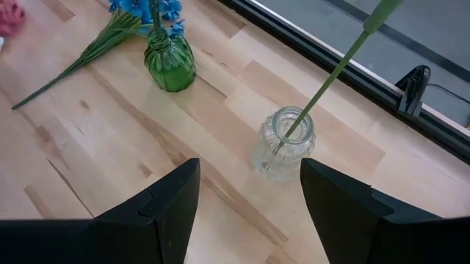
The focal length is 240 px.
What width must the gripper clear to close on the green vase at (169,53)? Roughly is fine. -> about 0.06 m
